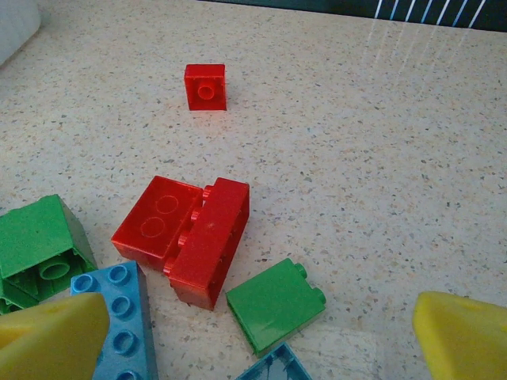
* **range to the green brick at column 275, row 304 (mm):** 150
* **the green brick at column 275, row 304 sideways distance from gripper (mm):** 8 to the right
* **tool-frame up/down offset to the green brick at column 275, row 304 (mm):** 42 down
